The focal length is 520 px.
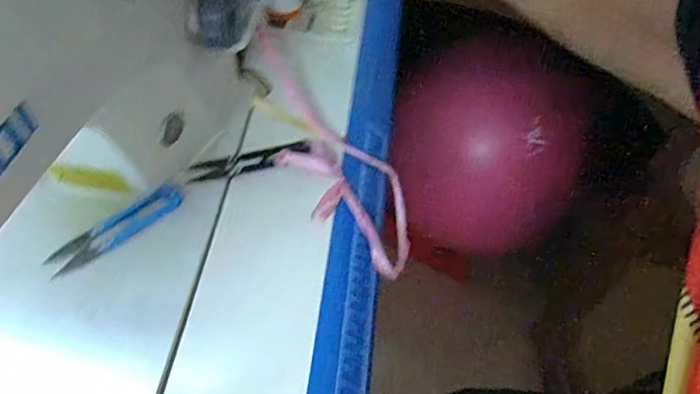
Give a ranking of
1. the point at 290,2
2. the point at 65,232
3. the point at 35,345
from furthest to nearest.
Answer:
1. the point at 290,2
2. the point at 65,232
3. the point at 35,345

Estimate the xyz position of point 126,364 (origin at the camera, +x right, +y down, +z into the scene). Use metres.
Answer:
(-0.141, 0.105, 0.324)

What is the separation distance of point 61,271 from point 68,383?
0.251ft

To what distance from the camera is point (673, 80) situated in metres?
0.276

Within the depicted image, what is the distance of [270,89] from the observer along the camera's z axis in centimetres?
48.6

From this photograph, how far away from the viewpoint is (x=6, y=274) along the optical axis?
1.147 feet

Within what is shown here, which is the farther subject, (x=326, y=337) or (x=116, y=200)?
(x=116, y=200)

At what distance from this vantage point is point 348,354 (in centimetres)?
34.7

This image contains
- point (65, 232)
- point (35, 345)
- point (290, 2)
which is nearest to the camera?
point (35, 345)

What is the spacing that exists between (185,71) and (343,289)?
7.60 inches

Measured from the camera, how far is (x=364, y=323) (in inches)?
14.37

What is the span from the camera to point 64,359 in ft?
1.065

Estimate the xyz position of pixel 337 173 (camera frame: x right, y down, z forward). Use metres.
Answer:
(-0.010, -0.019, 0.417)

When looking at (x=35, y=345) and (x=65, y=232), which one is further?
(x=65, y=232)

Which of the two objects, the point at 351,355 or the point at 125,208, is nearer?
the point at 351,355

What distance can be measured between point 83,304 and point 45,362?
4.0 centimetres

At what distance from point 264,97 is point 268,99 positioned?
0.036 ft

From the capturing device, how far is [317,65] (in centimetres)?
53.5

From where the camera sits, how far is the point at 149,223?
383mm

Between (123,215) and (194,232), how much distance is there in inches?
2.13

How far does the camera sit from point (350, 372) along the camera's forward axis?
34.1 cm

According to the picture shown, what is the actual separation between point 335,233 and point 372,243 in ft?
0.101

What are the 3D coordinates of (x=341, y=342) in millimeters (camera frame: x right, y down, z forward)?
(-6, 99, 351)
